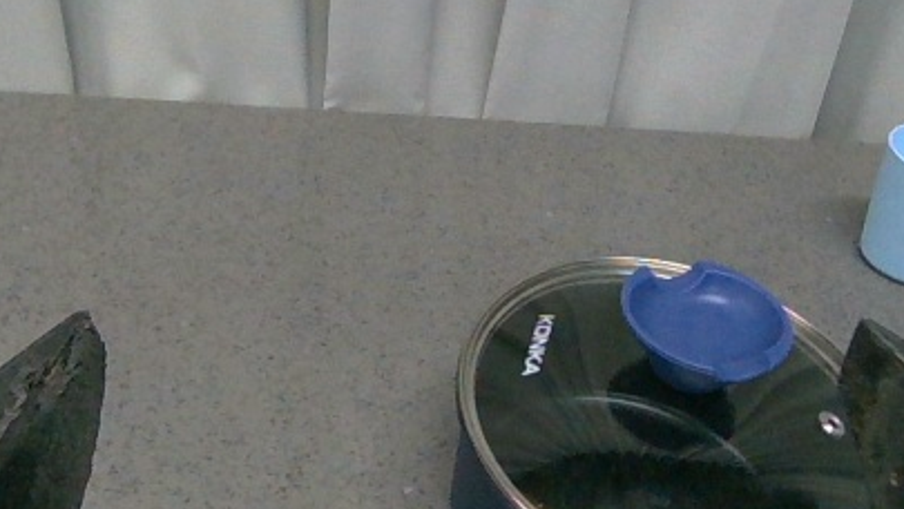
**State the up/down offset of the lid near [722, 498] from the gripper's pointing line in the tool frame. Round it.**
7 in down

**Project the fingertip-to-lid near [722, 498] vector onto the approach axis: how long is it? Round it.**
5 in

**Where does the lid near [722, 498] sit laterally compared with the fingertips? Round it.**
4 in right

